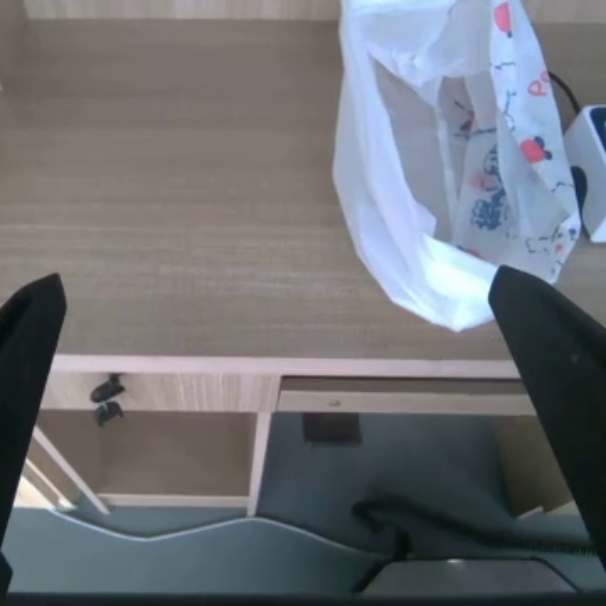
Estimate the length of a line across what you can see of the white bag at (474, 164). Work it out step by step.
Physical span ~ 18.6 cm
Edge pixels: (334, 164), (568, 164)
Apparent span = 568 - 334 = 234 px
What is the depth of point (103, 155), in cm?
53.7
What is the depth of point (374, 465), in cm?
108.4
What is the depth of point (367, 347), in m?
0.424
